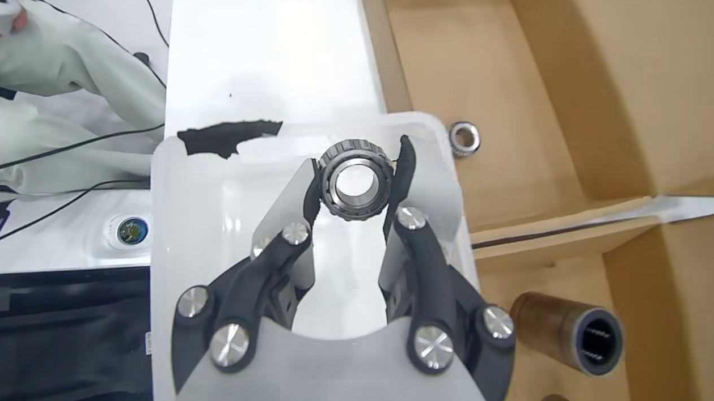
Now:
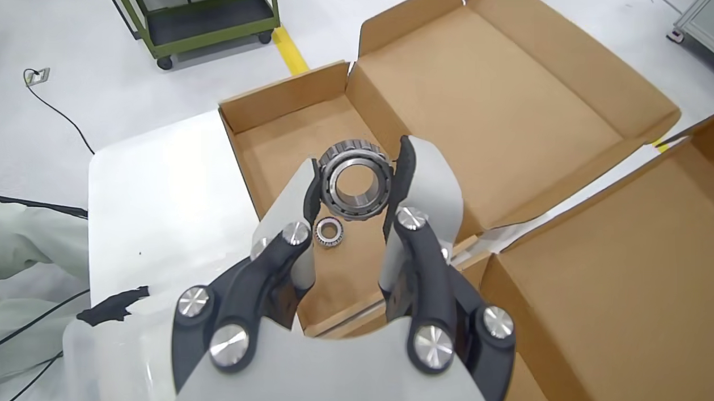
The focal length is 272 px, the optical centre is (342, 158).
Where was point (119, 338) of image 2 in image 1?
[201, 181]
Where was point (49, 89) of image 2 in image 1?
out of view
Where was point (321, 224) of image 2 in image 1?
[459, 126]
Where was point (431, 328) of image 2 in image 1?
on the gripper
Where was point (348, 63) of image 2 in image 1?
out of view
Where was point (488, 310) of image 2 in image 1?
on the gripper
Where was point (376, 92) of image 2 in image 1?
out of view
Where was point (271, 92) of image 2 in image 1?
out of view
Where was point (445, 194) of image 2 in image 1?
moved
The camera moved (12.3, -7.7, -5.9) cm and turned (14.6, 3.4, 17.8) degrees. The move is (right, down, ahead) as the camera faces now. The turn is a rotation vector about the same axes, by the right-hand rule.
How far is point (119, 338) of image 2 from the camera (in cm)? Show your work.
Match in image 1: (201, 181)
Lens distortion: too large to triangulate
Depth ≈ 29.1 cm
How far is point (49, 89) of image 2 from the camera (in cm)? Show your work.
Match in image 1: out of view, so can't triangulate
Depth ≈ 127.2 cm
